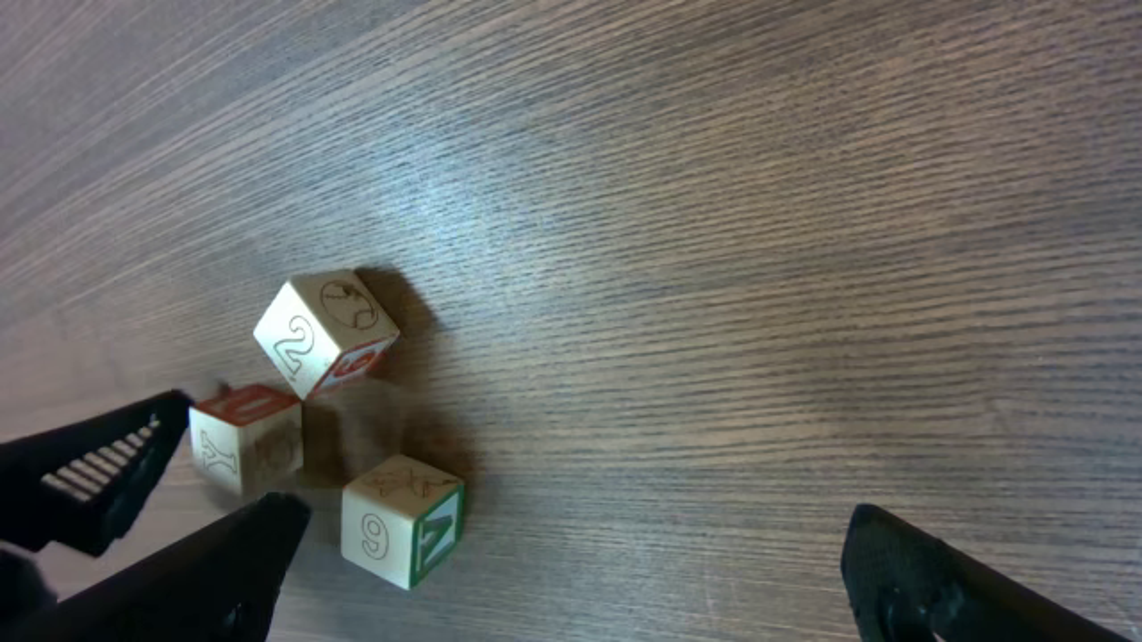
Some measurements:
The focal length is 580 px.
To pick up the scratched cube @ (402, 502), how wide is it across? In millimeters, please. Around 44 mm, I'd say.
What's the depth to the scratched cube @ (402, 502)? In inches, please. It's about 7.5 in away.
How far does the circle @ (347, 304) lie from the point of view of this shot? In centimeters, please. It's about 19.4 cm away.
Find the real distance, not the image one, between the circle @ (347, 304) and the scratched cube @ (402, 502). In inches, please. Looks like 2.7 in.
